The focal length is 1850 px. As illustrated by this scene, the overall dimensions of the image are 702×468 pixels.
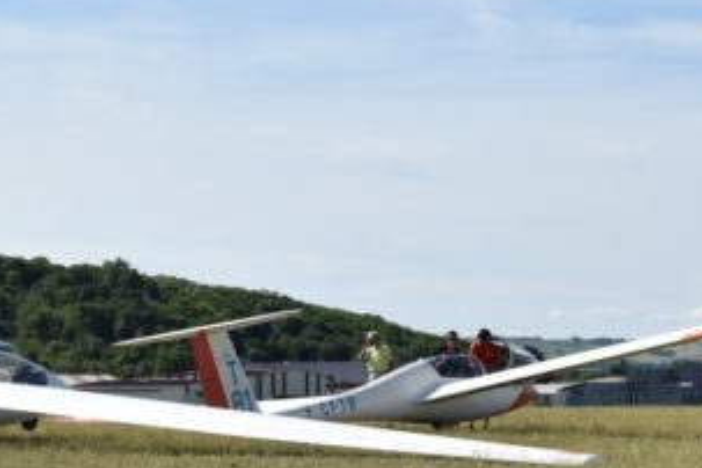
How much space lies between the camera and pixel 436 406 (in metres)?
28.7

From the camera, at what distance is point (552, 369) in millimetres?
28696

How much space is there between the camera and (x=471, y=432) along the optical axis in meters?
28.8

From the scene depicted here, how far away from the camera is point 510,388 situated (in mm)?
29621

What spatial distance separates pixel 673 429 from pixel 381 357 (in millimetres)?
5454

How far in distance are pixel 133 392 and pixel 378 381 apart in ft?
66.7

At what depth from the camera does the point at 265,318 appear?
27.4 metres

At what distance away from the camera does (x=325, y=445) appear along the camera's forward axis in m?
21.2

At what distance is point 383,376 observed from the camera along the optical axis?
29.0 metres

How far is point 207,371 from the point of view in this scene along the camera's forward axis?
89.7 ft

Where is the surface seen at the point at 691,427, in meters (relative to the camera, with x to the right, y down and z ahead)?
(5.42, 3.08, 29.25)

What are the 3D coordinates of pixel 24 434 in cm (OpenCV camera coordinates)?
(-468, 287, 2654)

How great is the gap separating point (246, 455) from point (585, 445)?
4.44 meters

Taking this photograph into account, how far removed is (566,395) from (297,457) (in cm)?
4793

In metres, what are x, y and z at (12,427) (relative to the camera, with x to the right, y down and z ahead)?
(-5.28, 3.02, 28.93)

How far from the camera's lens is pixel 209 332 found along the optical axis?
2729 centimetres
